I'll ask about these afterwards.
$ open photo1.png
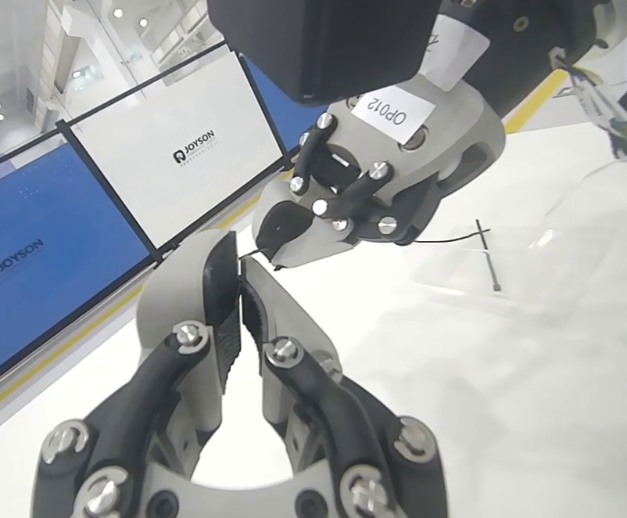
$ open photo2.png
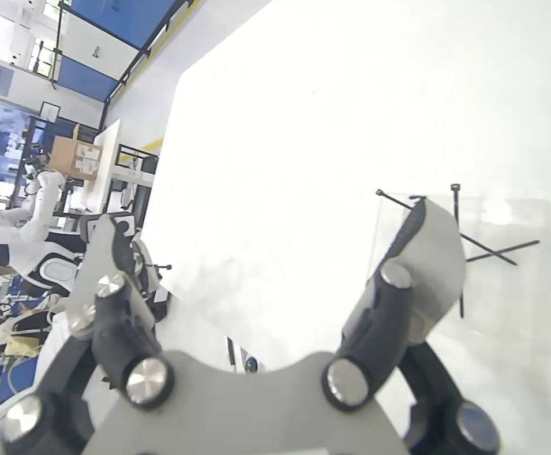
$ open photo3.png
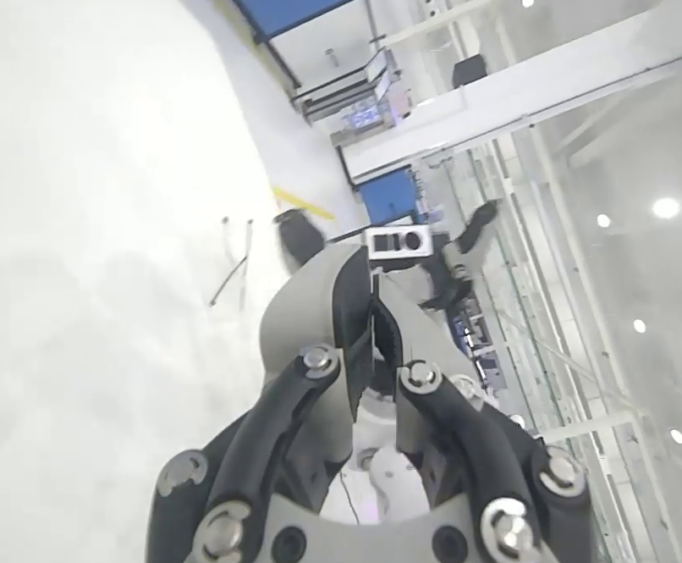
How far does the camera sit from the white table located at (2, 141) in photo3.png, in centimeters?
24.3
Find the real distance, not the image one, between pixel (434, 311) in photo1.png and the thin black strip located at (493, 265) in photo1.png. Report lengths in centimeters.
6.5
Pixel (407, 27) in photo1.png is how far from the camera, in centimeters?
8.7
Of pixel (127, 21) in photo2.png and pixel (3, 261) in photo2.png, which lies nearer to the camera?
pixel (3, 261) in photo2.png
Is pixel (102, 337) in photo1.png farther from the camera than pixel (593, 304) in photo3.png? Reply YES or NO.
NO
